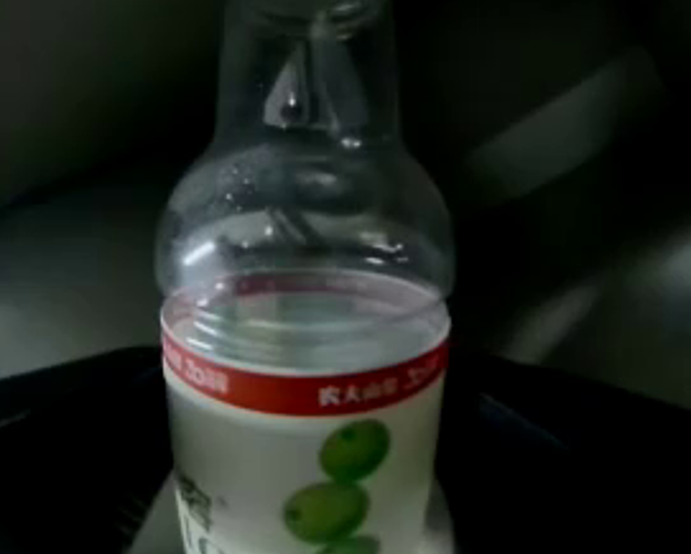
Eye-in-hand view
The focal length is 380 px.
**Depth estimate for point x=182, y=294, please.**
0.071 m

**How far is point x=182, y=294 located from point x=455, y=21?**
0.313 m

**Estimate depth: point x=478, y=11.**
0.258 m

**Point x=498, y=49 — depth?**
0.273 m

**Any idea how far point x=498, y=49 is from point x=554, y=37?**
0.048 m

